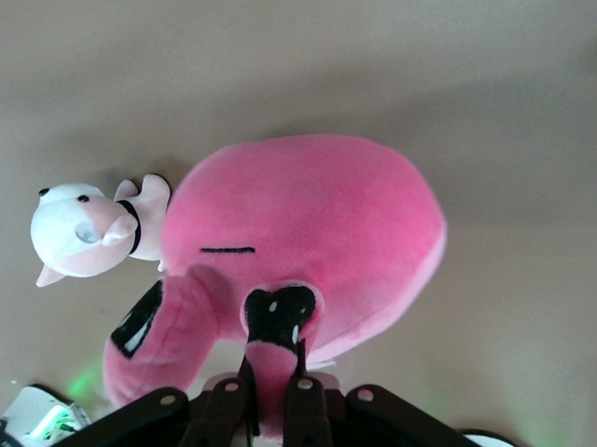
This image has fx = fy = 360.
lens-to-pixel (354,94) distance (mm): 391
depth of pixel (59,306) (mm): 754
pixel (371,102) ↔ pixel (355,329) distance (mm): 285
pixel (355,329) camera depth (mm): 178
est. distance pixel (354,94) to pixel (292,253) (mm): 270
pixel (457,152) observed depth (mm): 391
